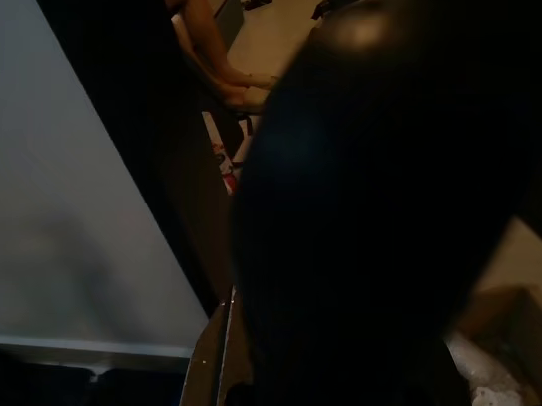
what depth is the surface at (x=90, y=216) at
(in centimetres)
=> I'd estimate 57.1 cm.
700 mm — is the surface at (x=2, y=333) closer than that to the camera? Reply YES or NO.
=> NO
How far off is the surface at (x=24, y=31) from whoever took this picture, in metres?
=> The surface at (x=24, y=31) sits about 0.370 m away.
